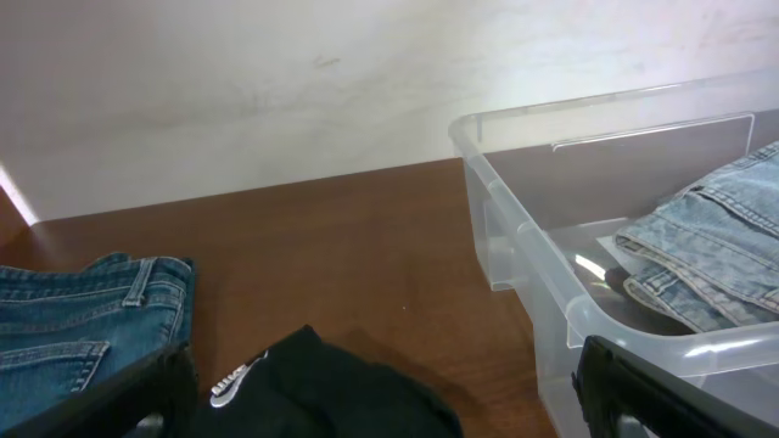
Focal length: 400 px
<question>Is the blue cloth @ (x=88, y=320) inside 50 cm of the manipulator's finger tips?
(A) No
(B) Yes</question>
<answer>(B) Yes</answer>
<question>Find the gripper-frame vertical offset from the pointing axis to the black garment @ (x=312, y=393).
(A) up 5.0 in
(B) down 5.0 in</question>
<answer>(B) down 5.0 in</answer>
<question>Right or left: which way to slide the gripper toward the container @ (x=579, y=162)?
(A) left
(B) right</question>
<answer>(B) right</answer>
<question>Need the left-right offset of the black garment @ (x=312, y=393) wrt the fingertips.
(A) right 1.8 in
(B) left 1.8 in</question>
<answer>(B) left 1.8 in</answer>
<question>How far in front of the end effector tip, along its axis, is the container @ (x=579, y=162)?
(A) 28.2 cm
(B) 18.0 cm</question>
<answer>(A) 28.2 cm</answer>
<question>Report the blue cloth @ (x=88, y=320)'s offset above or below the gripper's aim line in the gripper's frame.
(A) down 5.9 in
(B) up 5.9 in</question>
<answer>(A) down 5.9 in</answer>
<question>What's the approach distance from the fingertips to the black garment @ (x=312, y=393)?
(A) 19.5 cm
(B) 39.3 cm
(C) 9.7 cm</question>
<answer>(C) 9.7 cm</answer>
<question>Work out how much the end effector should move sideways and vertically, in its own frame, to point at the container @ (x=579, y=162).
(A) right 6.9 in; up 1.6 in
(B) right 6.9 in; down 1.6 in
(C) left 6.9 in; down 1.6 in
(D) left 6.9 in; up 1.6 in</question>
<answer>(B) right 6.9 in; down 1.6 in</answer>
